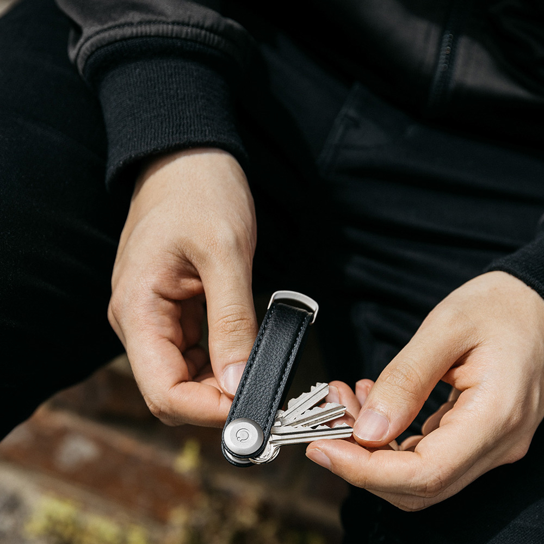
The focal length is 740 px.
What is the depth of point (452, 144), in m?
0.500
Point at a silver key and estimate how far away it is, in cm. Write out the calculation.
Pixel: (304, 424)
Opposite edges: (249, 459), (340, 404)
Size in pixels = sqrt((340 - 249)**2 + (459 - 404)**2) = 106 px
True size ~ 5.3 cm
Depth = focal length * true size / size in pixels = 740 * 5.3 / 106 = 37.0 cm
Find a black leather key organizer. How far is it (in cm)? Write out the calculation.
Pixel: (267, 376)
Opposite edges: (233, 464), (298, 292)
Size in pixels = sqrt((298 - 233)**2 + (464 - 292)**2) = 184 px
True size ~ 9.2 cm
Depth = focal length * true size / size in pixels = 740 * 9.2 / 184 = 37.0 cm
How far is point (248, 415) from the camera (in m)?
0.365
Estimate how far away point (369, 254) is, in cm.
49.8
